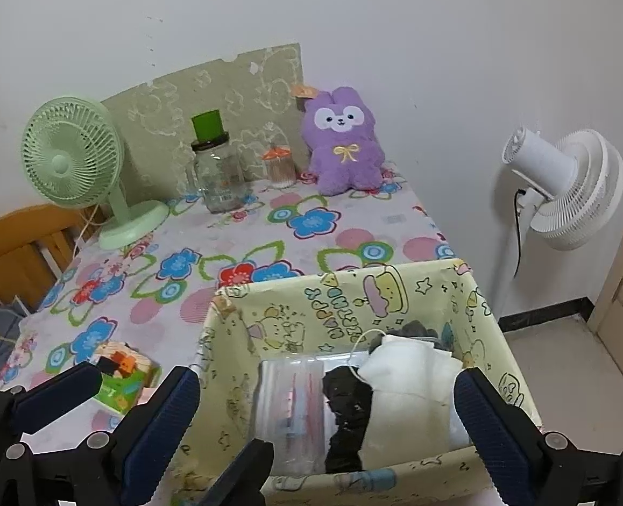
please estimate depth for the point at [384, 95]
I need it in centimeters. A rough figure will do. ~63 centimetres
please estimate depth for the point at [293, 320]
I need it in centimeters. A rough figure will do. ~26 centimetres
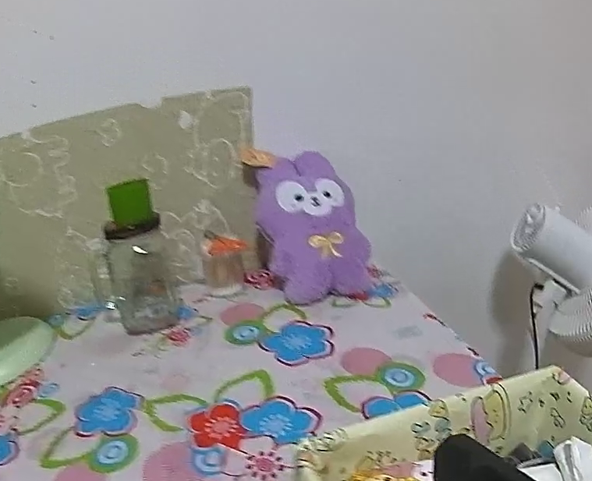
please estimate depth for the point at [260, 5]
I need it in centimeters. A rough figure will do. ~64 centimetres
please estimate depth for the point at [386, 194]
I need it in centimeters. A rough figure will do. ~77 centimetres
